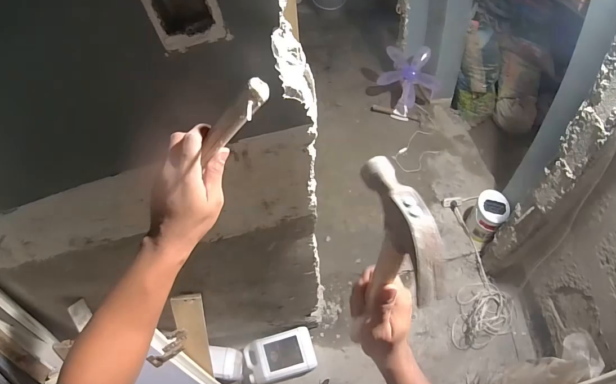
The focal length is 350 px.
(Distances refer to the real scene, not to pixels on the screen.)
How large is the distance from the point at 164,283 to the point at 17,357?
82.9 cm

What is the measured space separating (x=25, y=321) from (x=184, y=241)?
784 millimetres

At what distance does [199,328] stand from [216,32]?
0.84 m

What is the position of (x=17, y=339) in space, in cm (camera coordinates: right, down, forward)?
(-79.2, 40.7, 64.0)

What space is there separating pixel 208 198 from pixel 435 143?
1.99 metres

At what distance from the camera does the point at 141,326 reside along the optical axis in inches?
13.18

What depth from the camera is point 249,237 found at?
0.68 m

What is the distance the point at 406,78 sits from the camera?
203.3cm

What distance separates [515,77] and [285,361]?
7.188 ft

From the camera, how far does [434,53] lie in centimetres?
193.0

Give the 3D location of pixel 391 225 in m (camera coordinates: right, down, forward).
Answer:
(0.073, 0.028, 0.295)

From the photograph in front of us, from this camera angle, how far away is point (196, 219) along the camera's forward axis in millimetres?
360

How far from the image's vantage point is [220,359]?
1264mm

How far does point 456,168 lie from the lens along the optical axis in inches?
76.44

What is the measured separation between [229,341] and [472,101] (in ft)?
7.12

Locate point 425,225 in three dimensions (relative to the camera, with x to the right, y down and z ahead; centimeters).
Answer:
(9.4, 2.5, 26.3)

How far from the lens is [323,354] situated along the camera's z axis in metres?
1.45

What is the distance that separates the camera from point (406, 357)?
1.266ft
